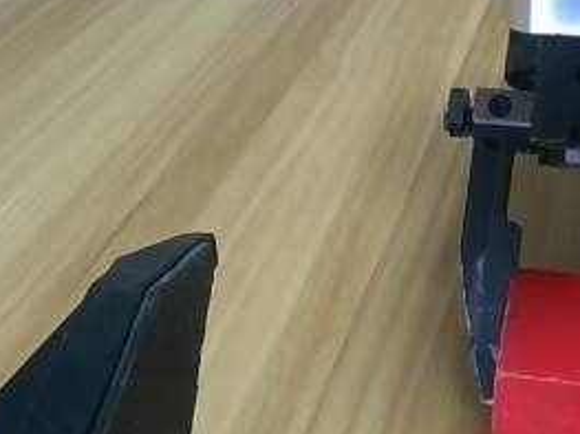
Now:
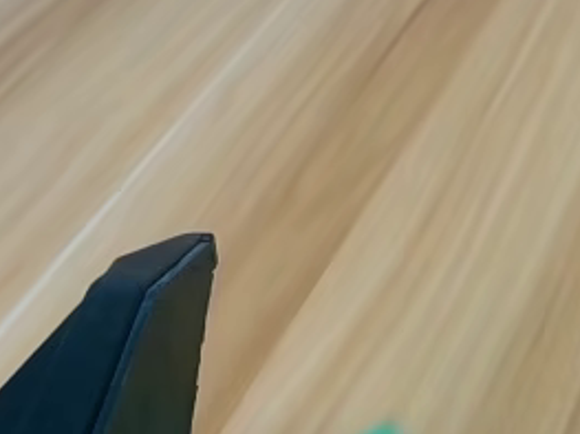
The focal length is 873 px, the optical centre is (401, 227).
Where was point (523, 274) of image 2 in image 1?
out of view
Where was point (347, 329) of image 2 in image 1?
out of view
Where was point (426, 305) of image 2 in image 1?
out of view
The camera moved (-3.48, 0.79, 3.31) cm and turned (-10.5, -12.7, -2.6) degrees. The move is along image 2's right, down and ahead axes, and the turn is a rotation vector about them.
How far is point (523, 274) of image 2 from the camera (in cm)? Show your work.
In image 1: out of view, so can't triangulate
Estimated depth: about 23.4 cm
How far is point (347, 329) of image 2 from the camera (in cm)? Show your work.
In image 1: out of view, so can't triangulate
Estimated depth: about 23.3 cm
